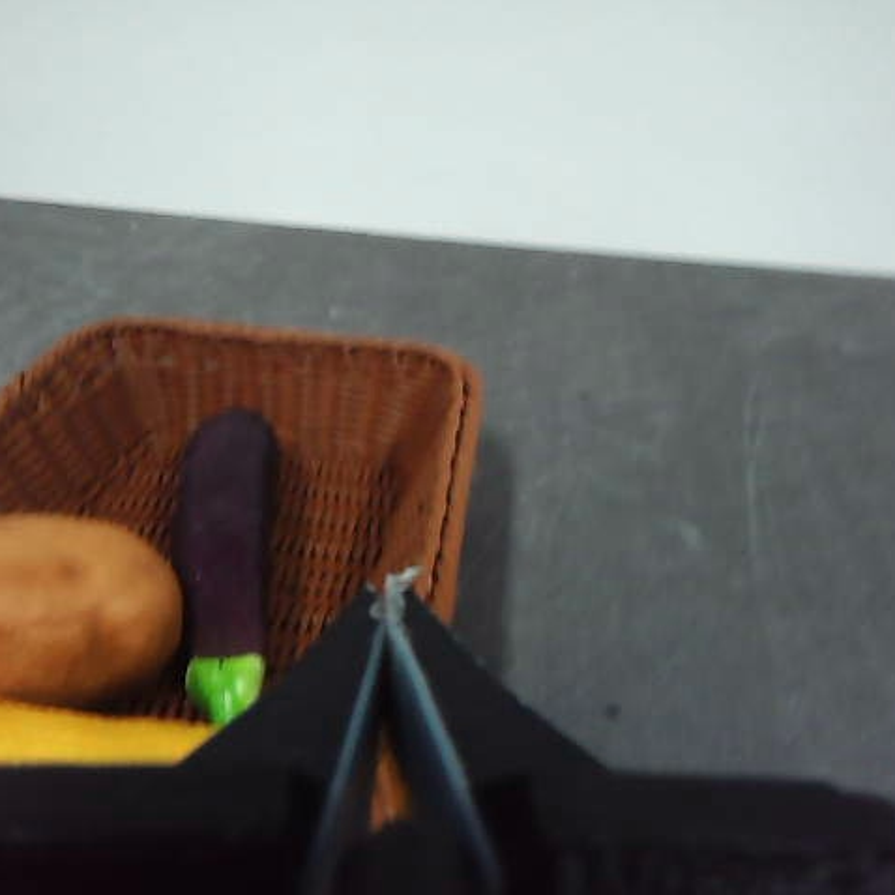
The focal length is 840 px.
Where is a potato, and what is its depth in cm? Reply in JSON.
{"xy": [51, 609], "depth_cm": 23.8}
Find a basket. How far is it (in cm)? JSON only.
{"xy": [375, 418], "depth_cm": 40.0}
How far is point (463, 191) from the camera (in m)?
0.717
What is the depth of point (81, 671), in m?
0.243
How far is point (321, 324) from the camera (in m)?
0.572
